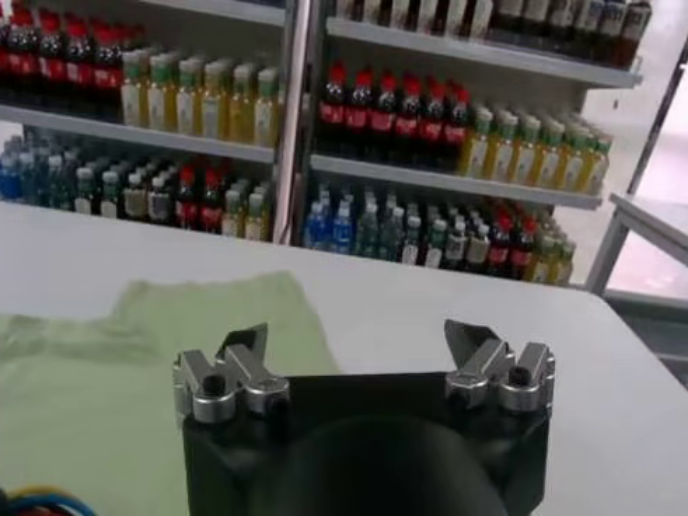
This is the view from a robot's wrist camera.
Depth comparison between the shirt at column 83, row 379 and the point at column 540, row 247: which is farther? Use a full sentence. Given the shirt at column 83, row 379 and the point at column 540, row 247, the farther one from the lens is the point at column 540, row 247.
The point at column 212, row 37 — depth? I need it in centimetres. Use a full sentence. From the viewpoint of this photo, the point at column 212, row 37 is 150.6 cm away.
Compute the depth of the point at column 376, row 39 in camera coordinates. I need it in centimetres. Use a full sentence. Measured from the camera, the point at column 376, row 39 is 122.4 cm away.
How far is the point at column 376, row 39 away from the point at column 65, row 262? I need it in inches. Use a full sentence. Measured in 3D, the distance from the point at column 376, row 39 to the point at column 65, row 262 is 40.0 in.
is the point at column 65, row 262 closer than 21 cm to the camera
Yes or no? No.
